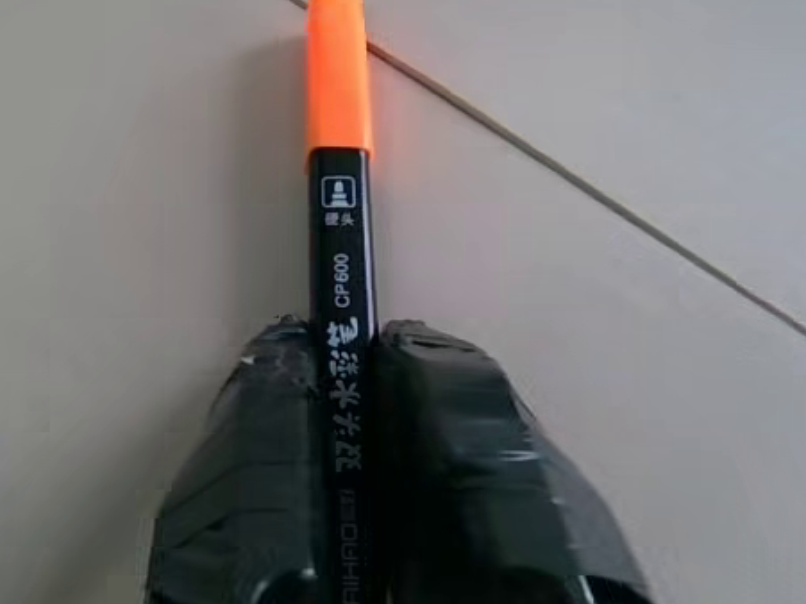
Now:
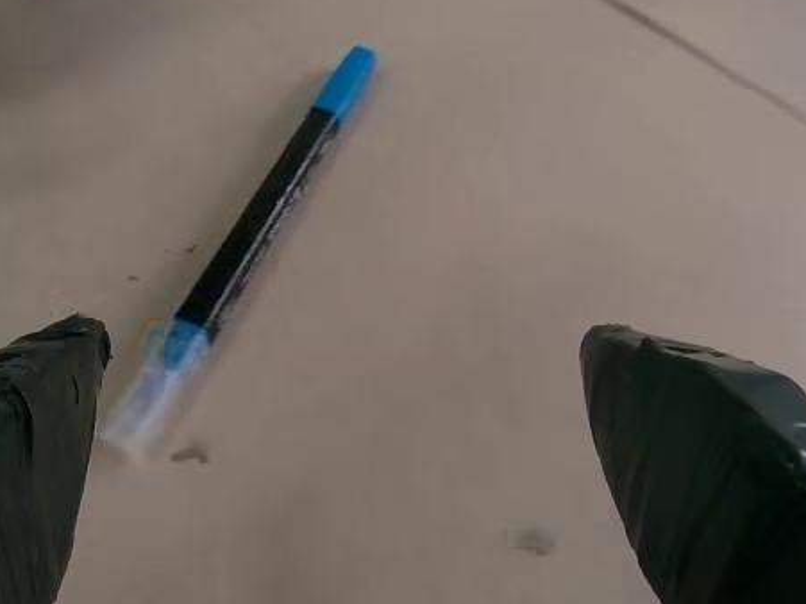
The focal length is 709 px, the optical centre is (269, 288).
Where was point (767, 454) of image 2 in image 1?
on the gripper
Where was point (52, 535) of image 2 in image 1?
on the gripper
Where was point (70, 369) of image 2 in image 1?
on the gripper
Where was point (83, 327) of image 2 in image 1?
on the gripper
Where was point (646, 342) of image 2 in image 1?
on the gripper
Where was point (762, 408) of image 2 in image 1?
on the gripper
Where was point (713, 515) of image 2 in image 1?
on the gripper
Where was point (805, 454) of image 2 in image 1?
on the gripper
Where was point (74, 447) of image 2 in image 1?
on the gripper
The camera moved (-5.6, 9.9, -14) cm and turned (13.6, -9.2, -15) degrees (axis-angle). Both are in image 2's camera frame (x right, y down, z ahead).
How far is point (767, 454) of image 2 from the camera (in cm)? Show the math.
In image 1: it moves with the camera, so can't triangulate
Depth: about 6.4 cm
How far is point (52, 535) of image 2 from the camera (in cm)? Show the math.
In image 1: it moves with the camera, so can't triangulate
Depth: about 7.9 cm
